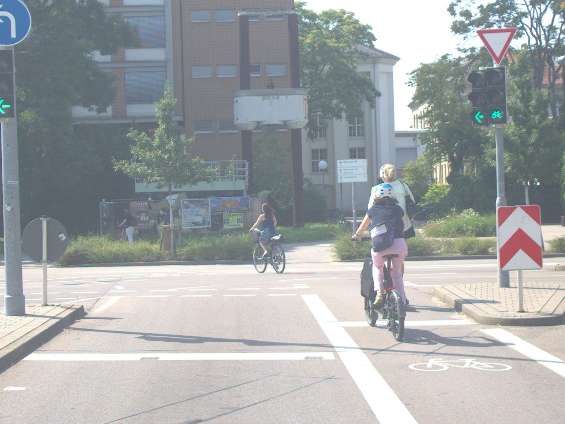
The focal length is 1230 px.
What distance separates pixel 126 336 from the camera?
1343 cm

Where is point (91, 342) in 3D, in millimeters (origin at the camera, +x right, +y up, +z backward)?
(-2026, -1374, -12981)

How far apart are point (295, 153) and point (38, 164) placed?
1813 cm

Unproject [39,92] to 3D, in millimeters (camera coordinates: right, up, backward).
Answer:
(-10769, 5225, -54077)

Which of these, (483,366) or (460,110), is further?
(460,110)

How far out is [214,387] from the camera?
9.79 metres

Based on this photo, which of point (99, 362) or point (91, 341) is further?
point (91, 341)

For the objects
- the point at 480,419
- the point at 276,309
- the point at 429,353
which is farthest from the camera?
the point at 276,309

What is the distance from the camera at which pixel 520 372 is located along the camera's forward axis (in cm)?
1062

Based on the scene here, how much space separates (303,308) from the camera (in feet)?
55.1

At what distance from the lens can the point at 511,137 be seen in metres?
39.8

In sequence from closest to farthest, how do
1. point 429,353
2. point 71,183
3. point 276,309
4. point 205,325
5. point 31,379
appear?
point 31,379 < point 429,353 < point 205,325 < point 276,309 < point 71,183

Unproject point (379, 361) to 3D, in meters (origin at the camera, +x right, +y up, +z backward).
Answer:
(0.90, -1.37, -11.38)

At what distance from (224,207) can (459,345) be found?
39.6 m

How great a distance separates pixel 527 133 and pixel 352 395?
104ft

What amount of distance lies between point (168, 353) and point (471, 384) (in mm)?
3261

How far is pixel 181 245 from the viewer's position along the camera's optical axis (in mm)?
42786

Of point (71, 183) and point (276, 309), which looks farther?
point (71, 183)

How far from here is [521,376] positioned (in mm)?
10391

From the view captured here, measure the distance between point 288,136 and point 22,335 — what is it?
5555 cm

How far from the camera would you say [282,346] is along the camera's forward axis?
1254cm

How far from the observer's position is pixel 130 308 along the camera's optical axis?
17.0 metres

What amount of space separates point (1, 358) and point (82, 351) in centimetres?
146
